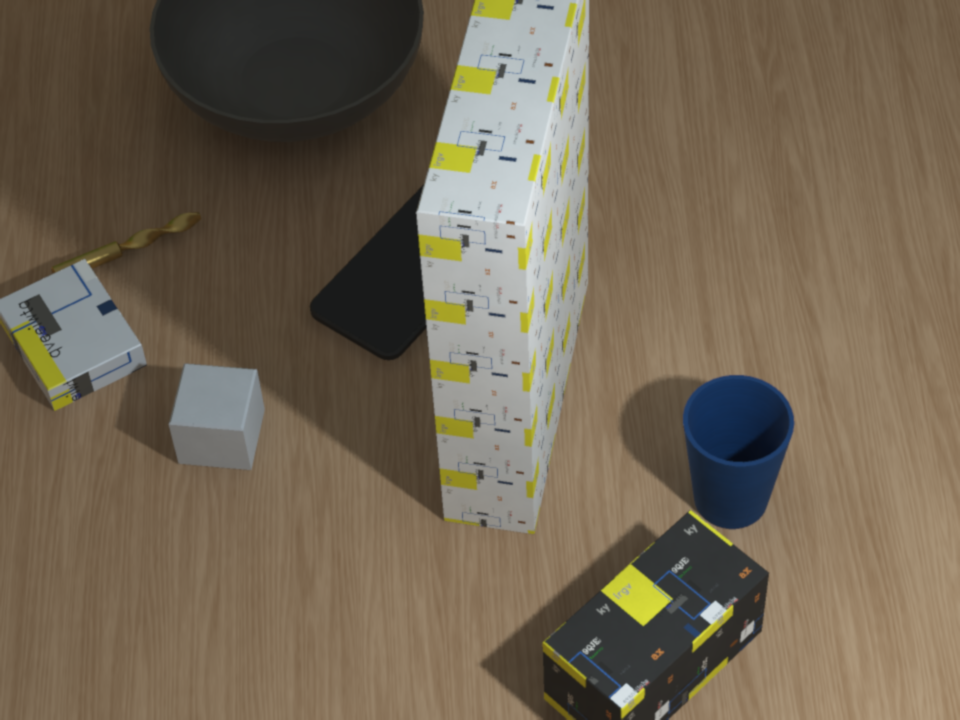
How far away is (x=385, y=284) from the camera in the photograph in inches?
63.22

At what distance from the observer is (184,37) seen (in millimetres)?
1722

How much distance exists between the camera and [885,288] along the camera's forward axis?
5.245 ft

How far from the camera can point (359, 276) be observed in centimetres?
161.1

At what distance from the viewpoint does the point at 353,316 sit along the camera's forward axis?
1.590 meters

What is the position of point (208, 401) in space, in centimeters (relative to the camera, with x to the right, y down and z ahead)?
(-17.6, 2.7, 150.3)

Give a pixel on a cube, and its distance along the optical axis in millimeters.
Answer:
(217,416), 1496 millimeters

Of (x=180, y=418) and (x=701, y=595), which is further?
(x=180, y=418)

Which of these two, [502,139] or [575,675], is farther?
[575,675]

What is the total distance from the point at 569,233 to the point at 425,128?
0.279 m

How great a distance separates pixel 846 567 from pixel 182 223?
0.529 meters

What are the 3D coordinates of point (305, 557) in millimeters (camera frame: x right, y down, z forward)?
(-112, 127, 1488)

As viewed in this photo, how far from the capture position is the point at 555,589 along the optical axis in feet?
4.817

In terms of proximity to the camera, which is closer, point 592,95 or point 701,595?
point 701,595

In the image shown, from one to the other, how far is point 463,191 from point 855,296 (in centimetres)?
43.8

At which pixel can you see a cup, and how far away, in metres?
(735, 435), 1.489 metres

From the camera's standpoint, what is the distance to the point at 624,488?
4.956ft

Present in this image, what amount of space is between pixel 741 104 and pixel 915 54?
14.0cm

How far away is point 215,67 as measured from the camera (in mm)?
1730
